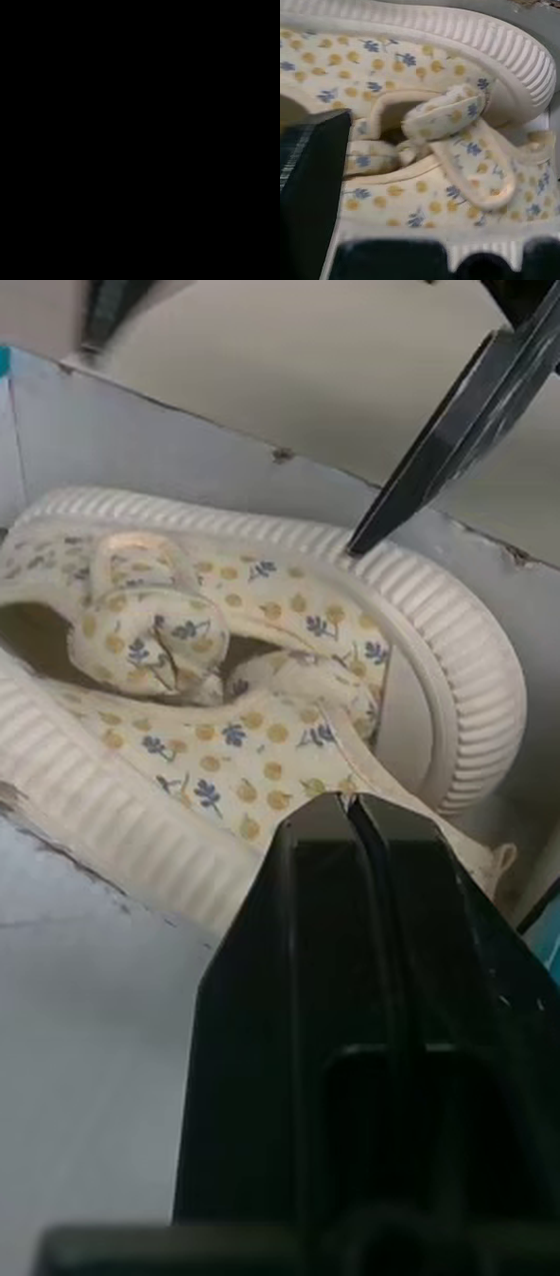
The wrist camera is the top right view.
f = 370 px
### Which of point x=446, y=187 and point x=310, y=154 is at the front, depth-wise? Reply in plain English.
Point x=446, y=187 and point x=310, y=154 differ in depth, and the closer of them is point x=310, y=154.

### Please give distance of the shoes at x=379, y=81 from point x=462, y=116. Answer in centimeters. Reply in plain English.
Measured in 3D, the distance from the shoes at x=379, y=81 to point x=462, y=116 is 3.8 centimetres.

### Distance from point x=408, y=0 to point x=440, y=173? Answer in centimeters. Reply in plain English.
The distance from point x=440, y=173 to point x=408, y=0 is 7.9 centimetres.

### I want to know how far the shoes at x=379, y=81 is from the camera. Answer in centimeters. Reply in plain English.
Measured from the camera, the shoes at x=379, y=81 is 15.8 centimetres away.

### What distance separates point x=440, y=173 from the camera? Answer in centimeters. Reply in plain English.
Relative to the camera, point x=440, y=173 sits at a depth of 15.3 centimetres.

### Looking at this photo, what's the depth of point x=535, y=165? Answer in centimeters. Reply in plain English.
The camera sees point x=535, y=165 at a depth of 17.4 centimetres.

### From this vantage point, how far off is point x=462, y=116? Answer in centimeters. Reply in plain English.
Looking through the camera, point x=462, y=116 is about 15.5 centimetres away.

